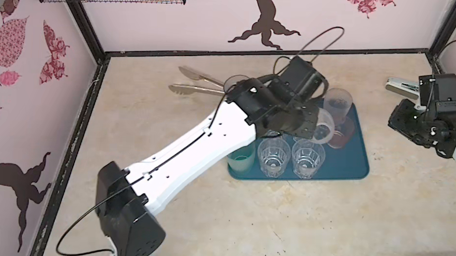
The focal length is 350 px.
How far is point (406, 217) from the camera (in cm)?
88.2
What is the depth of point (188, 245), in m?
0.841
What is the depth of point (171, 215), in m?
0.882
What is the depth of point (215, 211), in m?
0.900
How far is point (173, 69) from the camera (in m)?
1.193
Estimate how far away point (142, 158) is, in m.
0.977
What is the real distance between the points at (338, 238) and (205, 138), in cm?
54.0
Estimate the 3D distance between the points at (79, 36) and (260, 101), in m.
0.878
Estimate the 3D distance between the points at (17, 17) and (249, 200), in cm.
72.1
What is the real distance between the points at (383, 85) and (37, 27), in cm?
99.4
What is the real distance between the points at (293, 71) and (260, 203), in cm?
46.4
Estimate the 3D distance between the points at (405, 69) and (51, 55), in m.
1.095
